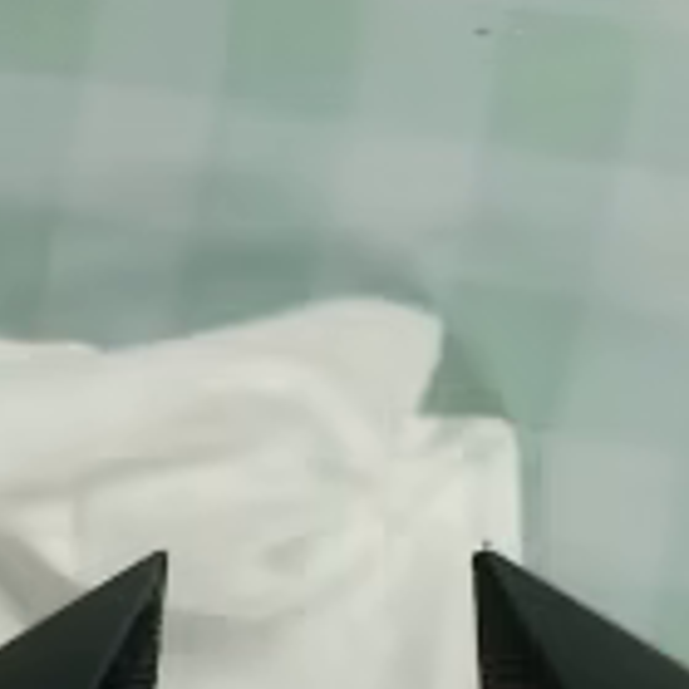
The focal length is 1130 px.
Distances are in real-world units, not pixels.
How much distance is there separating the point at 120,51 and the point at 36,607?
0.168m

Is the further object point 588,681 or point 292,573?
point 292,573

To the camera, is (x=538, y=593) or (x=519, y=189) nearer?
(x=538, y=593)

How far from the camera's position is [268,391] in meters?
0.334

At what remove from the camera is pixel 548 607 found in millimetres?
166

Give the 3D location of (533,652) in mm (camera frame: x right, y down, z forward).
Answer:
(26, 43, 158)

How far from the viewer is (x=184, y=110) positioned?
1.105 feet

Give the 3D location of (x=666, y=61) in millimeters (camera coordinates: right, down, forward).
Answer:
(93, -81, 329)

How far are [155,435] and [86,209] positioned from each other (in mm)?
72

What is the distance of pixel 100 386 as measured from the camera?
0.337 meters

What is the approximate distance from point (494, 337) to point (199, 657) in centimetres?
12.9

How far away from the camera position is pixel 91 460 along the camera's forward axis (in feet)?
1.073

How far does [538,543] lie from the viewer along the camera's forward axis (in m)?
0.334

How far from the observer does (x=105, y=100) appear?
0.338 metres

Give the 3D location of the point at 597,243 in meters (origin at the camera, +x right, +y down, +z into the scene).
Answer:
(0.073, -0.029, 0.330)

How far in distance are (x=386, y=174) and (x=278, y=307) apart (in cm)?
5.1

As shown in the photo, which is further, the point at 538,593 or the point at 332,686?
the point at 332,686

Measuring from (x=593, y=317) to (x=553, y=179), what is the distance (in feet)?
0.137

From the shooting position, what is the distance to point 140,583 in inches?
6.93

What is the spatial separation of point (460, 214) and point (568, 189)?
32 millimetres

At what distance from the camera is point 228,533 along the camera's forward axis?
1.094 feet
